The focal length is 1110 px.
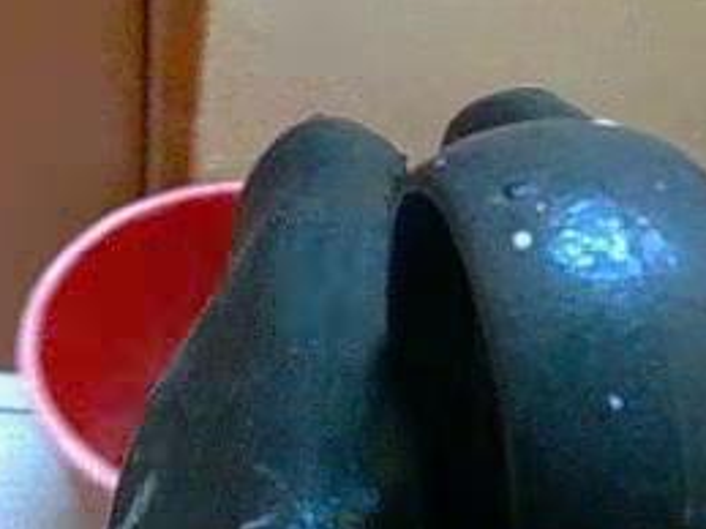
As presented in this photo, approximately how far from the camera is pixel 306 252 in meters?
0.069

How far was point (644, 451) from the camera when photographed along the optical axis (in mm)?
58

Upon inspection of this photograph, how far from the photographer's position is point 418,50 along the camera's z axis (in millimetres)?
717

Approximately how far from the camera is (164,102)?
747mm

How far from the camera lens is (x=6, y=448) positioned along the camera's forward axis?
91.7cm

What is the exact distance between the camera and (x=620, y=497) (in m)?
0.058

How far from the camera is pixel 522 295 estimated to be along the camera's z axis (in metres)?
0.059

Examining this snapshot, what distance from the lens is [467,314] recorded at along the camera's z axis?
0.208 feet

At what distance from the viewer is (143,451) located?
64 mm
